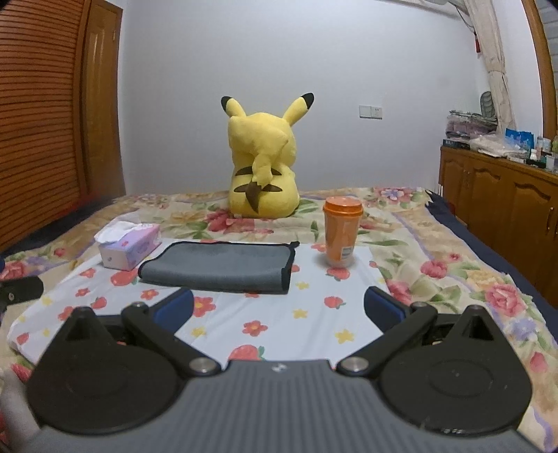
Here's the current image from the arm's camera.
width across the orange cup (millimeters): 64
the orange cup length (millimeters): 143
the yellow plush toy or the grey towel at <212, 266> in front: grey towel
the tissue box at <125, 253> / the orange cup at <341, 211> distance (millimeters): 453
